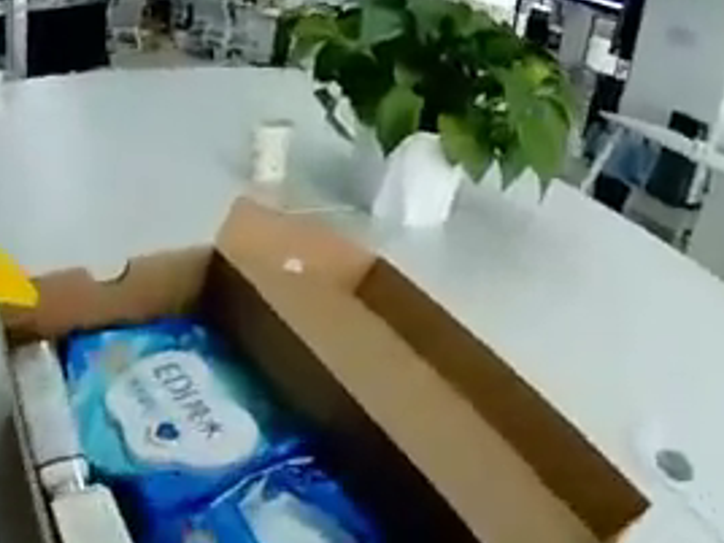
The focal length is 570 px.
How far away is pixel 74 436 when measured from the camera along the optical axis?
0.860 feet

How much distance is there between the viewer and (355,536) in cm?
22.4

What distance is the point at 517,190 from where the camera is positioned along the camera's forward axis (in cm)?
100.6

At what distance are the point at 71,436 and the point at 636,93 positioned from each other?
5.839 metres

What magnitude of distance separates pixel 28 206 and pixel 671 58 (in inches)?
222.61

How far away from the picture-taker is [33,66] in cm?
217.7

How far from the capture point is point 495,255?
2.308 feet

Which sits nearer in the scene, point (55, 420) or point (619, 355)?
point (55, 420)

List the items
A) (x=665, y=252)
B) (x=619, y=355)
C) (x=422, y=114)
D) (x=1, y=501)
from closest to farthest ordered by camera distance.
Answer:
(x=1, y=501), (x=619, y=355), (x=422, y=114), (x=665, y=252)

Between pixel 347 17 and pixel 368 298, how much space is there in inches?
14.84

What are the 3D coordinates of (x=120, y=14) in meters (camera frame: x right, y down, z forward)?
(-2.189, -2.553, 4.731)

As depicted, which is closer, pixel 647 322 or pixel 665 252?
pixel 647 322

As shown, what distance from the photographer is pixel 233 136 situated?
957mm

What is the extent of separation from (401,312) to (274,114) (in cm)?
83.0

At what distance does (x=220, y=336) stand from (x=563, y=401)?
28.7 centimetres

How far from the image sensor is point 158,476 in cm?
25.9

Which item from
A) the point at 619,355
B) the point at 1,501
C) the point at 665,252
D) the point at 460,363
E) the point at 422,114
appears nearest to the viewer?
the point at 1,501

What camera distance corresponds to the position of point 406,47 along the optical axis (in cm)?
59.2

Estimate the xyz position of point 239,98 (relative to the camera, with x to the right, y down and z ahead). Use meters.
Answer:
(-0.273, -0.409, 1.267)

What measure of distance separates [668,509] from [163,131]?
3.010 ft

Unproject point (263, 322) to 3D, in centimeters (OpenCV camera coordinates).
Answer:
(-5.8, 3.0, 33.1)

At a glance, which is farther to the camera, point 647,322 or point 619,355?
point 647,322

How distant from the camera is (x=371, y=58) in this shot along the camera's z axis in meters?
0.618
